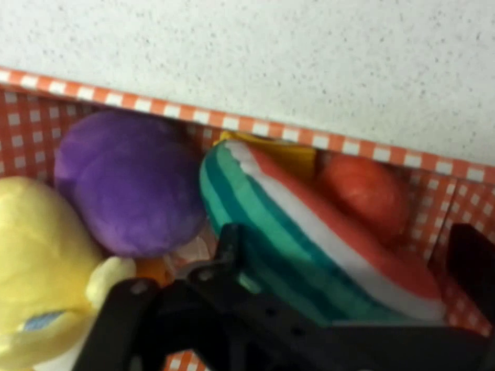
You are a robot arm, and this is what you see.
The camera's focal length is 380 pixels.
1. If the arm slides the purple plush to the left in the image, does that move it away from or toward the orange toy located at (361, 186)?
away from
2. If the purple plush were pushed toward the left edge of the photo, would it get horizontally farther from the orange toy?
yes
